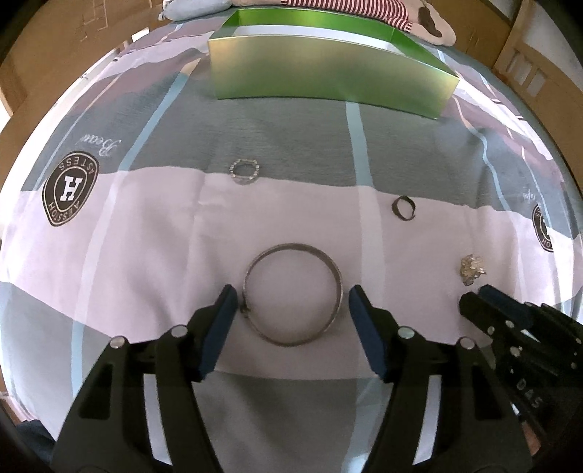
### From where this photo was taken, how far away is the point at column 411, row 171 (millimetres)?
174

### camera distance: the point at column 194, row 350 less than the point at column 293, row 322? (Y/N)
Y.

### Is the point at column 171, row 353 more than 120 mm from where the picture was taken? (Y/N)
N.

